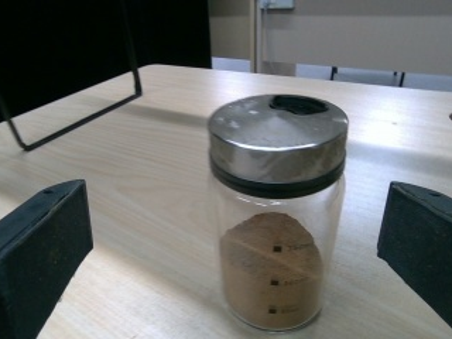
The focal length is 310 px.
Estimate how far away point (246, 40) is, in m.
1.734
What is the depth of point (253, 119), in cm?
12.2
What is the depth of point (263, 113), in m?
0.126
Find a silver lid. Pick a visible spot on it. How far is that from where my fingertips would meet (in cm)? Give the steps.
Where the fingertips would meet: at (228, 193), depth ≈ 11.2 cm
Silver lid: at (276, 133), depth ≈ 11.0 cm
Forward = object depth - fingertip depth = 11.0 - 11.2 = -0.2 cm
Right of the fingertips ≈ 1.7 cm
Down from the fingertips ≈ -2.2 cm
Straight-line distance = √(forward² + right² + down²) = √((-0.2)² + 1.7² + (-2.2)²) = 2.8 cm
